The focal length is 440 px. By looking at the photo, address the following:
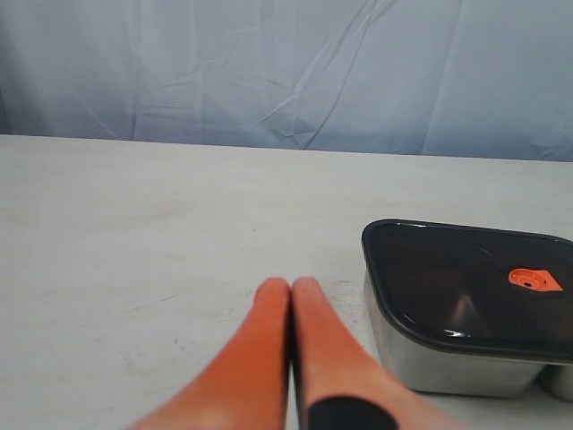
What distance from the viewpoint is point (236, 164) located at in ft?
2.257

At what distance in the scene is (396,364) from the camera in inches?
13.35

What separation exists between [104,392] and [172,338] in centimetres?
6.4

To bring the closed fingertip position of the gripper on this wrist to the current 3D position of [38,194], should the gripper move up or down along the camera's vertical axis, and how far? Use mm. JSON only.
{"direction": "up", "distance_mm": 32}

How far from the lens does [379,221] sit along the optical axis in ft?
1.403

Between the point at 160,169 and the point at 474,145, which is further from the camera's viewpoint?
the point at 474,145

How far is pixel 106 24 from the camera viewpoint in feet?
2.276

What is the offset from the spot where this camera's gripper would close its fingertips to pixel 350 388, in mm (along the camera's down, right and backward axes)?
(-2, 8, 51)

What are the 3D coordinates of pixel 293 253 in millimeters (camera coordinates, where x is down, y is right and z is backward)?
(65, 8, -486)

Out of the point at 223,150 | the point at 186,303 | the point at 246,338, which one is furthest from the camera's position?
the point at 223,150

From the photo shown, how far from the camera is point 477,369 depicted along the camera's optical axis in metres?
0.320

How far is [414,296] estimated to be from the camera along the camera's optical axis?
0.337 meters

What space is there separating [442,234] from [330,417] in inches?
15.44

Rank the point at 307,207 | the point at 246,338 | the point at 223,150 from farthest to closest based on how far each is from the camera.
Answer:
the point at 223,150 > the point at 307,207 > the point at 246,338

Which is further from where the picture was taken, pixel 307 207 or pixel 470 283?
pixel 307 207

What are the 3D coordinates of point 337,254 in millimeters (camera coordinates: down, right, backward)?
(68, 58, -497)

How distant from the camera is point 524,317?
32.8 centimetres

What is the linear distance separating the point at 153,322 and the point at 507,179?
2.129ft

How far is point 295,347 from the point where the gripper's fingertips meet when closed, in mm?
24

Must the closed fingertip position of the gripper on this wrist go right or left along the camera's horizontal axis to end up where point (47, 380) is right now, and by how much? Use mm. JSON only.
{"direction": "left", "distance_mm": 170}

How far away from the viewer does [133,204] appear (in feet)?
1.769

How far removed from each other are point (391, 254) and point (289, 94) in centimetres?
48.2

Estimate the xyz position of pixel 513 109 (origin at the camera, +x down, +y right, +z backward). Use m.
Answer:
(-0.167, 0.448, -0.874)

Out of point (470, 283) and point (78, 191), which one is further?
point (78, 191)

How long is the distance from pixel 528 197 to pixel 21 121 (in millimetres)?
860

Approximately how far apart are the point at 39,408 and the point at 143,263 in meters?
0.164

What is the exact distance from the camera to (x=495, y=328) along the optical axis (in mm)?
315
